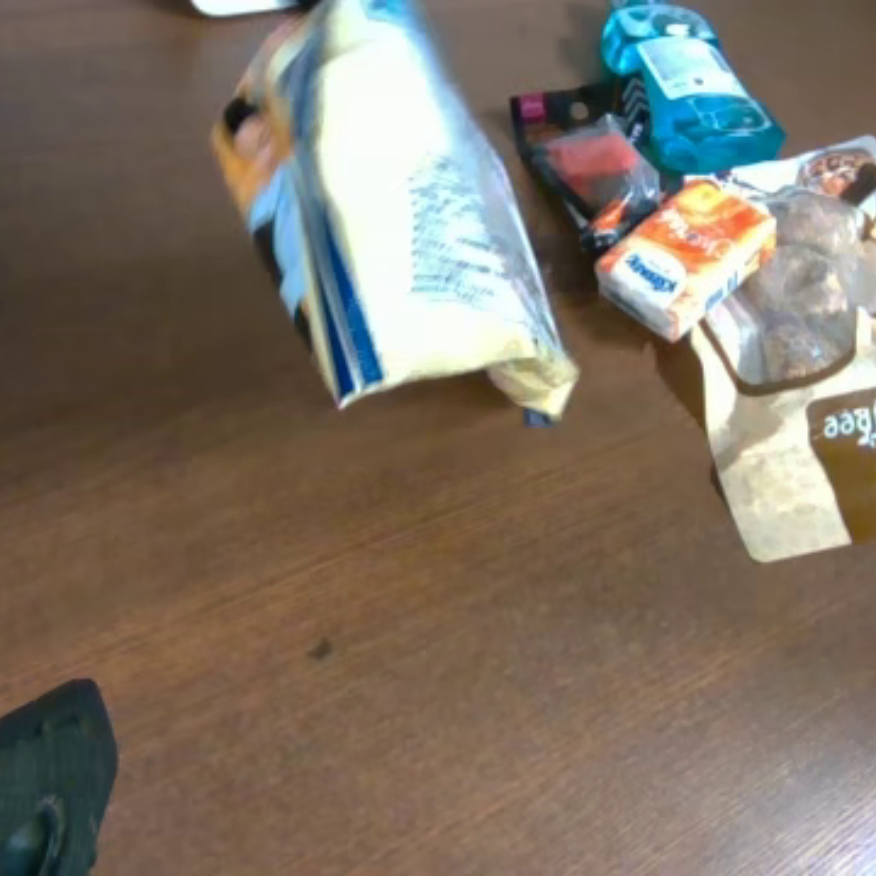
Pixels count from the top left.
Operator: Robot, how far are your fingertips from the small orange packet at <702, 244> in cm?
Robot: 32.2 cm
